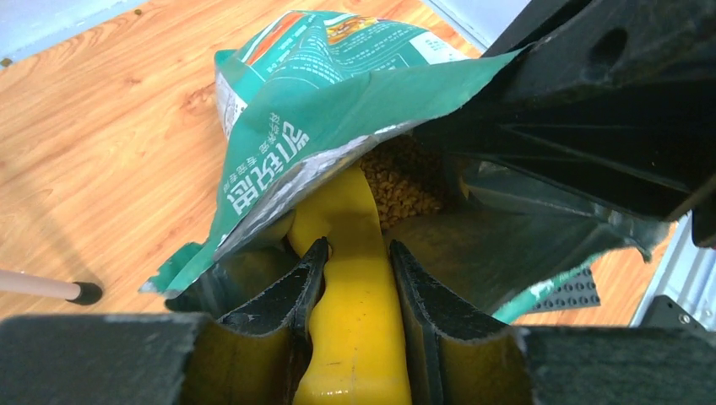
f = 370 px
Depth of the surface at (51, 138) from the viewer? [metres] 0.373 metres
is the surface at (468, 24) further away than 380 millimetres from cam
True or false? True
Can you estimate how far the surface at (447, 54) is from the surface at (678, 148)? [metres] 0.123 metres
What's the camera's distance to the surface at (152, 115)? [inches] 15.9 inches
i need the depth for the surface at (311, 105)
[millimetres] 120 millimetres
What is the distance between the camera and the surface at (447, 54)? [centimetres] 18.2 centimetres
